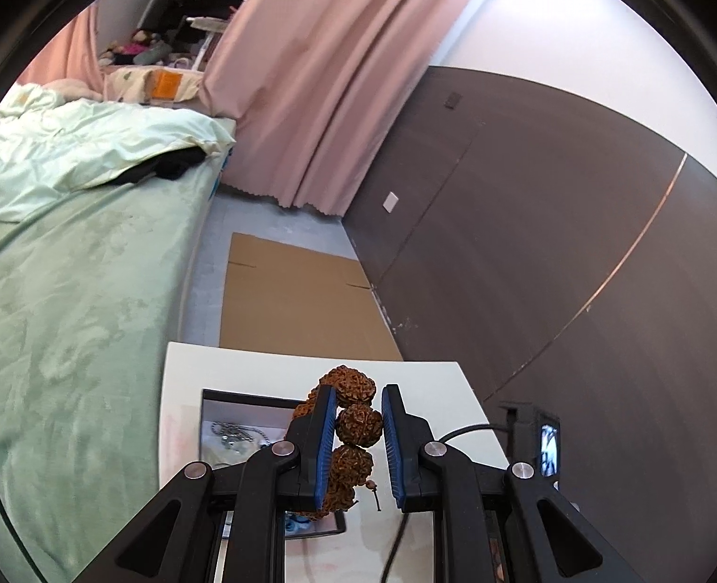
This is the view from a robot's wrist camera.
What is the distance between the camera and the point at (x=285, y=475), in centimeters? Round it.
I'd say 6 centimeters.
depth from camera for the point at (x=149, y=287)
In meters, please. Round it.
The point at (x=149, y=287) sits about 0.30 meters away.
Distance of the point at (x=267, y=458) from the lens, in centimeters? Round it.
Roughly 7 centimeters.
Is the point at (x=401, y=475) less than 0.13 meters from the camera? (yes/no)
Yes
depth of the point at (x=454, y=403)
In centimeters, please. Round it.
The depth is 38 centimeters.
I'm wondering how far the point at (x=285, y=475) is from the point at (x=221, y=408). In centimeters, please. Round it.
About 17 centimeters.
